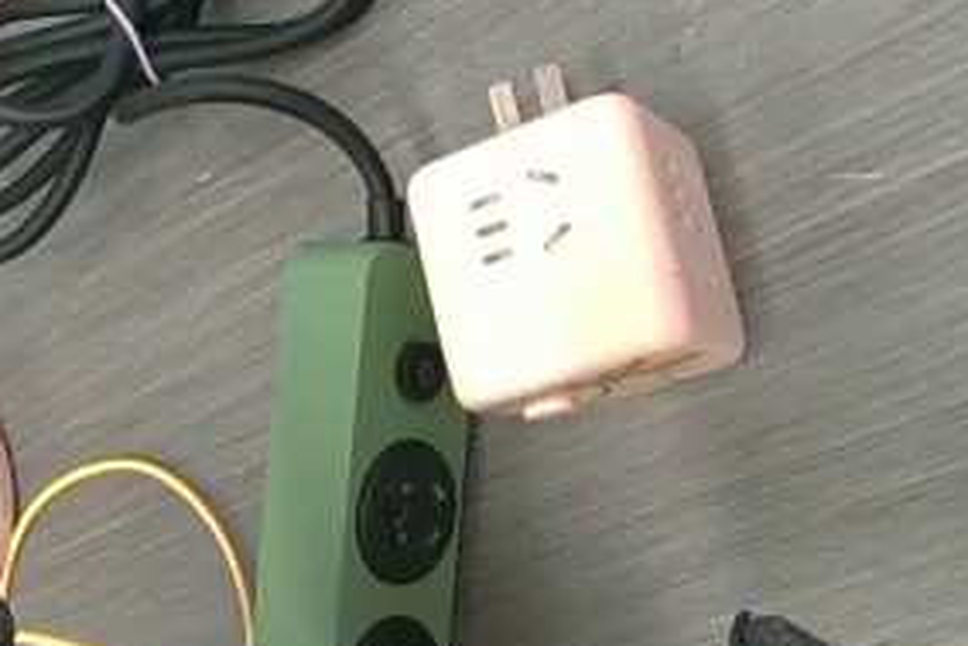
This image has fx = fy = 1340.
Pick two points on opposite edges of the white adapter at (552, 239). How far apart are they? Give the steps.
True size ≈ 6.9 cm
Opposite edges: (425, 274), (709, 197)
Apparent size = √((709 − 425)² + (274 − 197)²) = 294 px
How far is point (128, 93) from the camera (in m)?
0.386
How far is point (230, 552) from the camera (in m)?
0.399
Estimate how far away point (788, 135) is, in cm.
31.8
